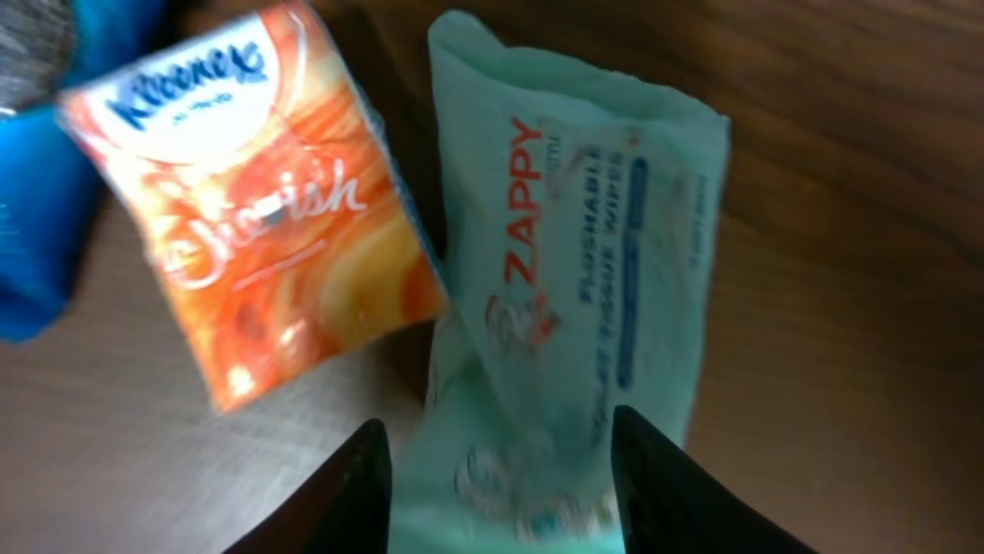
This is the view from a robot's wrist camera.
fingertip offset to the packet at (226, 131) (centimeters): left: 5; up: 6; forward: 3
